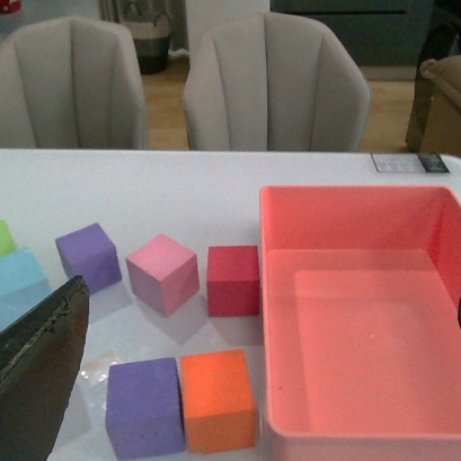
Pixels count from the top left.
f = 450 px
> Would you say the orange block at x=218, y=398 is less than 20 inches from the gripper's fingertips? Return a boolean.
true
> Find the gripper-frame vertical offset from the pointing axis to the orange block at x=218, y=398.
10.5 inches down
